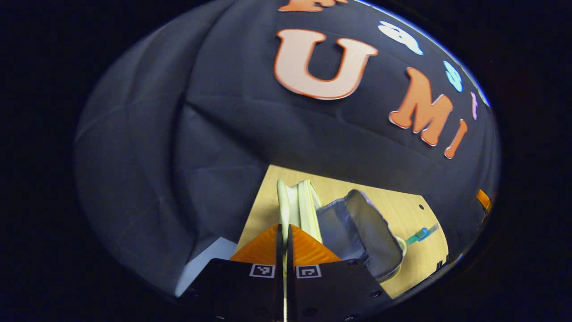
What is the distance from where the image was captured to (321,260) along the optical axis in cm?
7.1

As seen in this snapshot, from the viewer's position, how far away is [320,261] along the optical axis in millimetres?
70
